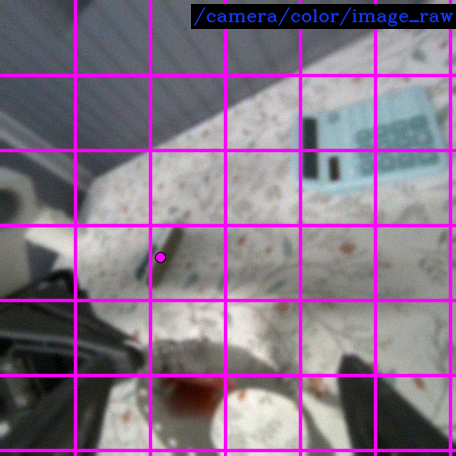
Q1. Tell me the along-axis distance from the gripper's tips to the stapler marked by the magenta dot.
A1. 283 millimetres

